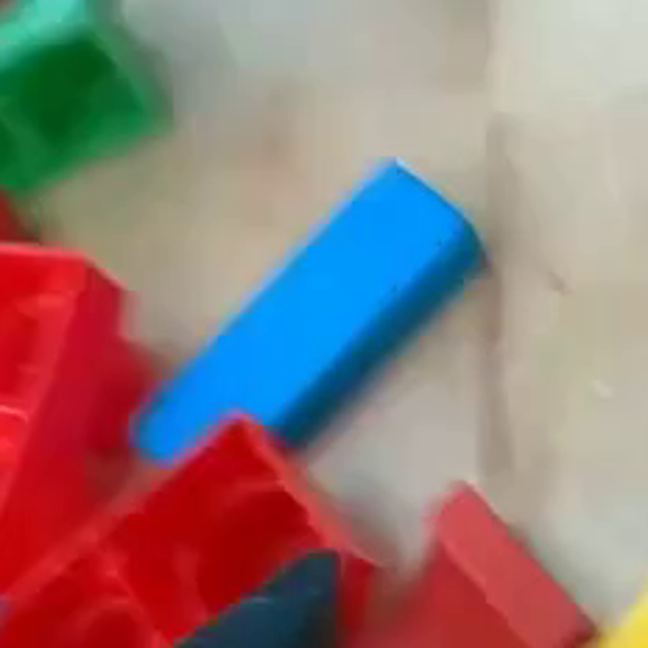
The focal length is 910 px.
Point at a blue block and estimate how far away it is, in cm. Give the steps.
Position in the image: (381, 266)
Edge pixels: (259, 291), (355, 387)
Apparent size = √((355 − 259)² + (387 − 291)²) = 136 px
Physical size ≈ 2.7 cm
Distance from the camera = focal length × physical size ÷ apparent size = 910 × 2.7 ÷ 136 = 18.1 cm
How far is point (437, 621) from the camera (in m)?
0.151
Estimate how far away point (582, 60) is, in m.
0.189
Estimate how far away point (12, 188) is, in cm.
22.3
